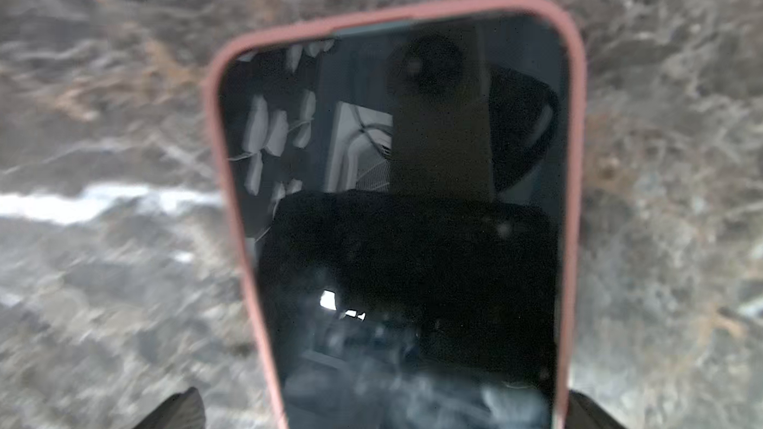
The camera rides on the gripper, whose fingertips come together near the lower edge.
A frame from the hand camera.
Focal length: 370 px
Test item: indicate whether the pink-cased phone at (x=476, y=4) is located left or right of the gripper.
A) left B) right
B
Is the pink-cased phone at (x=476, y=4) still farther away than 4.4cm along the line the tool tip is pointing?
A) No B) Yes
A
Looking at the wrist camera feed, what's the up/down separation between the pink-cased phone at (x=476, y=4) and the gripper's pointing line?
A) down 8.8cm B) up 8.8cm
B
